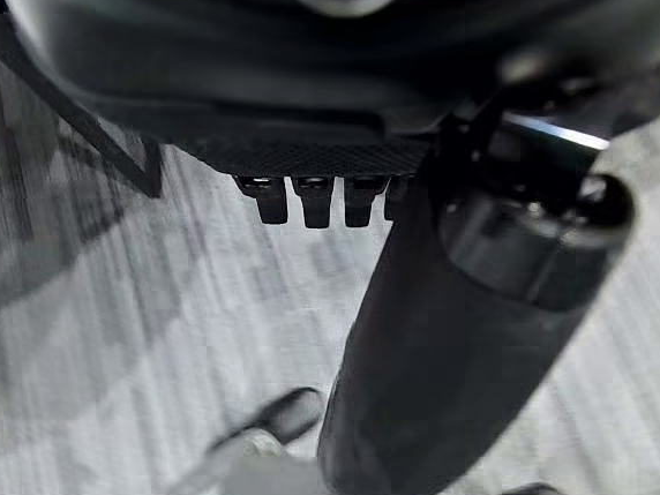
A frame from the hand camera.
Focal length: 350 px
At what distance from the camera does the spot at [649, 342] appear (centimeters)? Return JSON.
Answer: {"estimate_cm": 55.2}
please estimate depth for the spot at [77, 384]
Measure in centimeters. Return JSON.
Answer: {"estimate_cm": 55.6}
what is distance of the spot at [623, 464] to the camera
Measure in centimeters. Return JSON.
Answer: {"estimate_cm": 50.4}
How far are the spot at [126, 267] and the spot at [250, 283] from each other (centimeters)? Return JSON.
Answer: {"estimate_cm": 21.9}
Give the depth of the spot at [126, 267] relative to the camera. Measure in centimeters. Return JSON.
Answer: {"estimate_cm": 60.7}
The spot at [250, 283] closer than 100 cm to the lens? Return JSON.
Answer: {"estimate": true}
